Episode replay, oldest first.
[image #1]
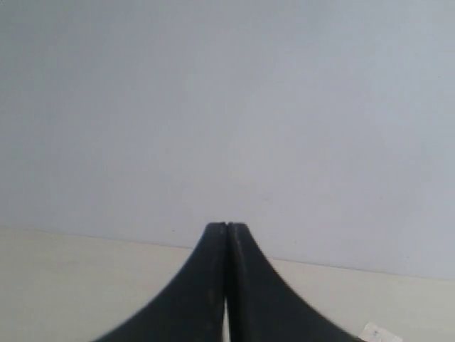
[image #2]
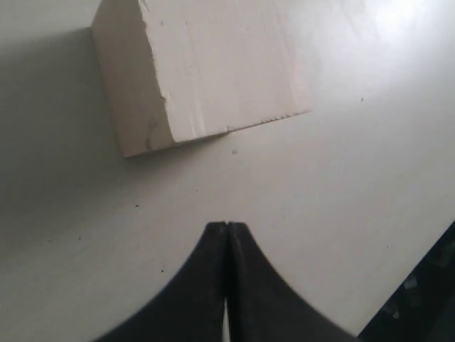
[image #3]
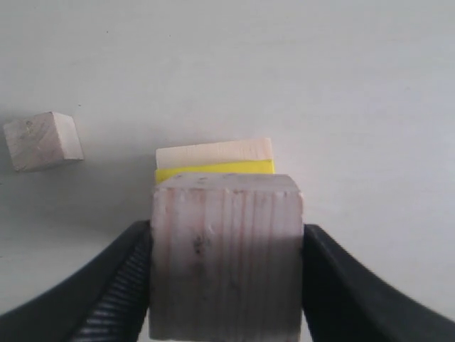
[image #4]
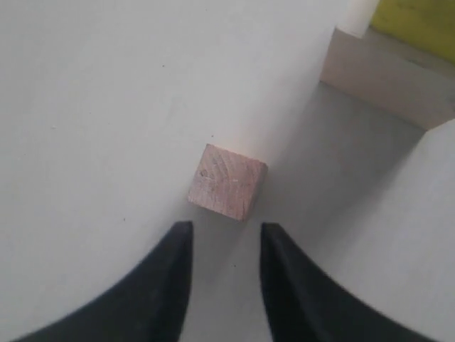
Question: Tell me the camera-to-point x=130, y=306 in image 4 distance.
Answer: Approx. 2.7 in

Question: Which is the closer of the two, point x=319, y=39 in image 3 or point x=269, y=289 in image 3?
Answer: Point x=269, y=289 in image 3

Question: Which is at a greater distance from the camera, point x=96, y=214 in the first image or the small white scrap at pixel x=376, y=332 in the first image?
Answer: Point x=96, y=214 in the first image

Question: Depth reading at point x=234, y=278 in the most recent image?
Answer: Approx. 9.5 in

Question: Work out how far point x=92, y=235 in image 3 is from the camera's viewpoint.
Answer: Approx. 12.0 in

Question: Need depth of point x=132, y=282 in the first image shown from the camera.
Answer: Approx. 22.5 in

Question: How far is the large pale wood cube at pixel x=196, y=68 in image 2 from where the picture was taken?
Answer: Approx. 5.6 in

